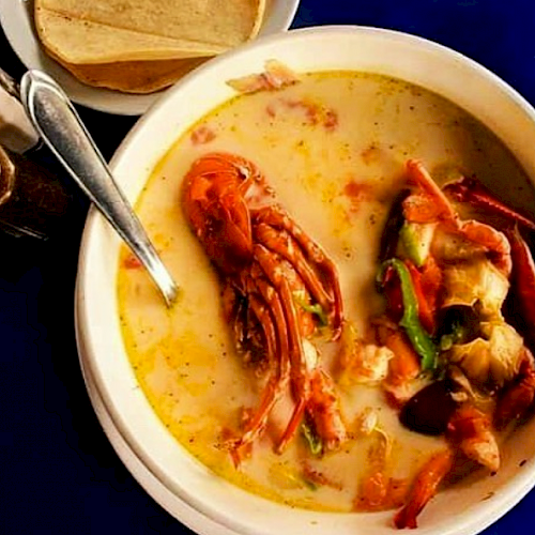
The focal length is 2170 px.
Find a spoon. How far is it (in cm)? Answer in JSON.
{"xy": [89, 170], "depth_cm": 95.0}
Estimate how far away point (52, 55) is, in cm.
102.8
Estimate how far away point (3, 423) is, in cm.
102.7
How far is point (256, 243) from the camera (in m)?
0.977
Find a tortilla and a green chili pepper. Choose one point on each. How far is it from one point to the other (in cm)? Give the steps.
Tortilla: at (133, 74), depth: about 102.9 cm
Green chili pepper: at (412, 316), depth: about 96.2 cm
Gap across the image: about 17.1 cm
Depth gap = 102.9 - 96.2 = 6.7 cm
Straight-line distance = sqrt(gap across the image^2 + depth gap^2) = sqrt(17.1^2 + 6.7^2) = 18.4 cm
